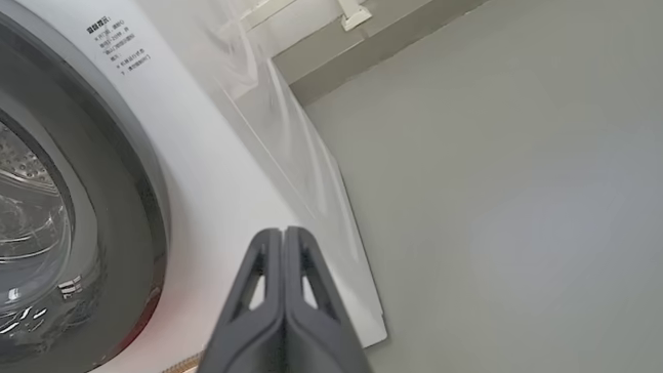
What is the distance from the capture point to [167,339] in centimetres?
56.7

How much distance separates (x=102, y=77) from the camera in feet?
1.262

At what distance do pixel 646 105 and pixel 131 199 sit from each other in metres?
0.666

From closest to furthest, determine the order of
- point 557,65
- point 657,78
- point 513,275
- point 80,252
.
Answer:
point 80,252, point 513,275, point 657,78, point 557,65

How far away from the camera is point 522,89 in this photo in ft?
2.837

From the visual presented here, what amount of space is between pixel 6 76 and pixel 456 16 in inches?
40.09

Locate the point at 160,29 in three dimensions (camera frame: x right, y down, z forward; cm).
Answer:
(-13.9, -12.7, 38.4)

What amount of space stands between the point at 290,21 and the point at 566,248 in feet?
2.849

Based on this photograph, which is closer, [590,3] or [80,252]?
[80,252]

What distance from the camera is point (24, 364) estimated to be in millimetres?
523

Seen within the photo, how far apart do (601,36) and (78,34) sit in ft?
2.690

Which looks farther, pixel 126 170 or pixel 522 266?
pixel 522 266

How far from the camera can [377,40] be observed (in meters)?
1.148

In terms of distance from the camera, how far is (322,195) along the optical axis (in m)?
0.643

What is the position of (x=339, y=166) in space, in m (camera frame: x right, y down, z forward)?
(0.011, -0.038, 0.961)

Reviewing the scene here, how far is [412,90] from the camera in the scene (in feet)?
3.386

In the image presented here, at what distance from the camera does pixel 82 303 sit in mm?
491

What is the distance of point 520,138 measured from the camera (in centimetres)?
78.0

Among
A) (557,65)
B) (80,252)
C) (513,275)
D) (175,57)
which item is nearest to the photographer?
(175,57)

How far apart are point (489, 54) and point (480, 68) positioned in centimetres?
4.1

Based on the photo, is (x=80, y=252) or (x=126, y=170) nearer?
(x=126, y=170)

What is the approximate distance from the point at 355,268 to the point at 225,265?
0.166 meters

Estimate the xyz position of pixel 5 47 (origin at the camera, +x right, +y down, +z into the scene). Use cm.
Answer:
(-23.4, -9.9, 32.4)
